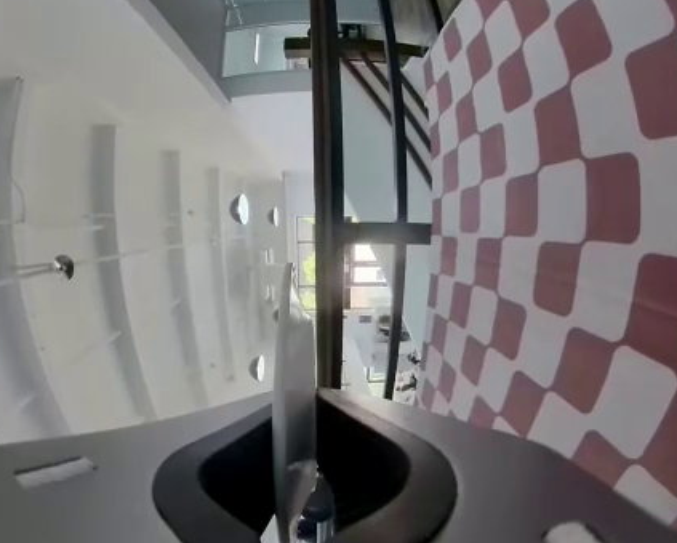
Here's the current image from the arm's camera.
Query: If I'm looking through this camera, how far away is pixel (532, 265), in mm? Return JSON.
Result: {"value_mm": 284}
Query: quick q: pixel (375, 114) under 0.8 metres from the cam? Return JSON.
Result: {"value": false}
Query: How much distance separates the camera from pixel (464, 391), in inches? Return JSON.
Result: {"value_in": 16.7}
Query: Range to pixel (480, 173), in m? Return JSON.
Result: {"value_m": 0.378}
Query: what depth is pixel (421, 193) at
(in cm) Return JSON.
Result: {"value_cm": 196.9}
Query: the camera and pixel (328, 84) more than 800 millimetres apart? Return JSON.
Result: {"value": false}
